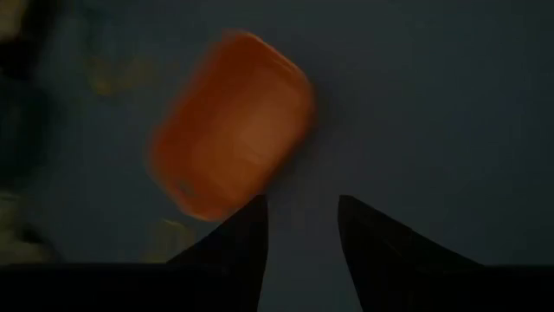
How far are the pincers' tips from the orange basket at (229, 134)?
0.211 m.
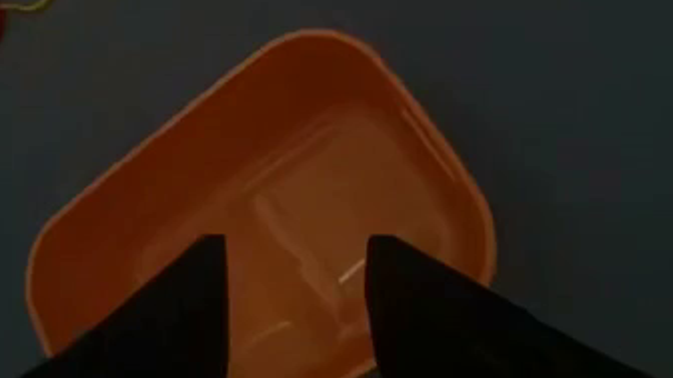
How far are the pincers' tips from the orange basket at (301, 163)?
0.155 m.
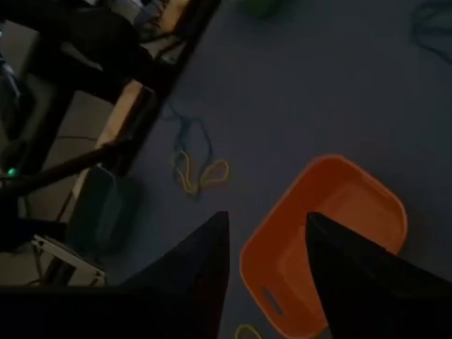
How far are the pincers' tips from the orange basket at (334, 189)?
0.226 m.
